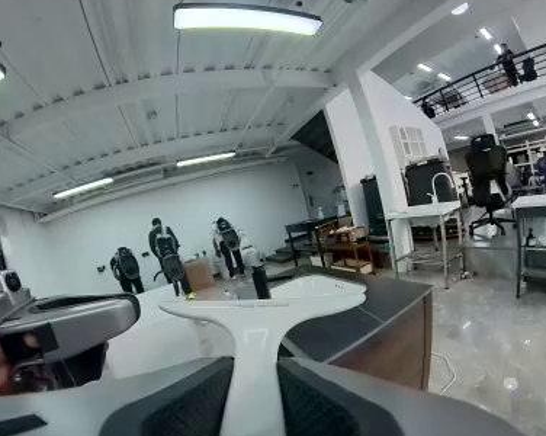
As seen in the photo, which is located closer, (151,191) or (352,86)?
(352,86)

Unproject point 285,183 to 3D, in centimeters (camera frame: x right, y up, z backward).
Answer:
(33.1, 91.4, -591.8)

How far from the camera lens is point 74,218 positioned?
411.8 cm

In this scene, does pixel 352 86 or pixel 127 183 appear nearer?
pixel 352 86

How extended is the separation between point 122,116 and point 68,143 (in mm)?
925

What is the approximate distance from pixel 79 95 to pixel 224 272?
4.279 m

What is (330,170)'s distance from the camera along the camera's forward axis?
5750 mm

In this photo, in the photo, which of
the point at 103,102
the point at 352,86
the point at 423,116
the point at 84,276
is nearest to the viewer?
the point at 103,102

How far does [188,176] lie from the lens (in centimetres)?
499.1

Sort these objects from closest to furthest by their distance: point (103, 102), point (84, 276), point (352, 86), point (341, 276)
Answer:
point (341, 276) → point (103, 102) → point (352, 86) → point (84, 276)

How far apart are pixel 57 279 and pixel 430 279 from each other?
7.186 m

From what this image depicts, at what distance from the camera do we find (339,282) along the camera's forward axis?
3.017 ft

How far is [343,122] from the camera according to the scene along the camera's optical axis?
11.858 ft

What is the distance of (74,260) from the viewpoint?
4.006 meters

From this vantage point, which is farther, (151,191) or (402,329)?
(151,191)

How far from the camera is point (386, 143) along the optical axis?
2643 mm

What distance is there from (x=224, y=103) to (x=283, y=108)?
117.3 centimetres

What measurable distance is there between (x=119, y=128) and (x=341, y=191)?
172.01 inches

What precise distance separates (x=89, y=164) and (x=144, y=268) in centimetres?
264.9

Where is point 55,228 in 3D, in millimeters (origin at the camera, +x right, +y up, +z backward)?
(-5154, -65, -3891)

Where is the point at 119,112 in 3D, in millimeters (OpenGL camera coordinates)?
(-1919, 1422, -2383)

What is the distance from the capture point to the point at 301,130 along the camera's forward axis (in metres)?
4.585

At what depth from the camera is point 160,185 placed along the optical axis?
4786mm
